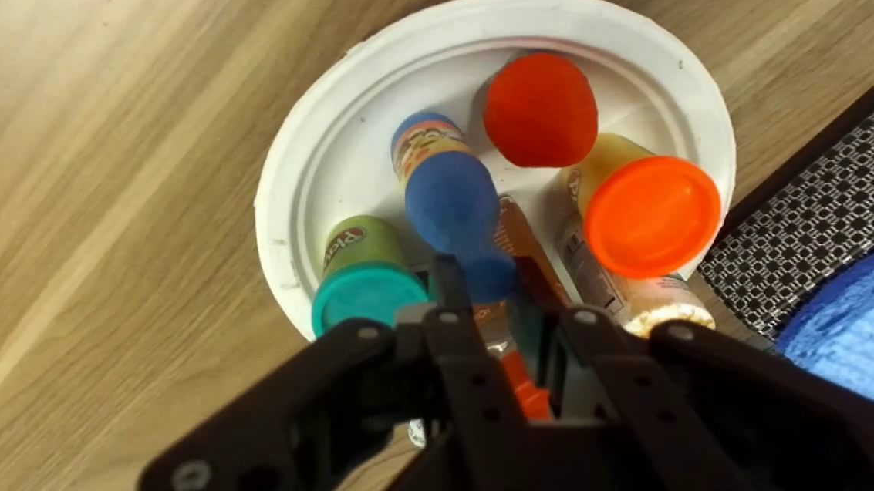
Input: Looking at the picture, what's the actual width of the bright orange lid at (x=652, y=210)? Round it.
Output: 5 cm or so.
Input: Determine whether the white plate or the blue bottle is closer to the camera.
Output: The blue bottle is closer to the camera.
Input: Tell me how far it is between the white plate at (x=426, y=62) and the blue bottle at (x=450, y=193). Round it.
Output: Looks like 7 cm.
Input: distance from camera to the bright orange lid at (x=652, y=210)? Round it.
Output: The depth is 22 cm.
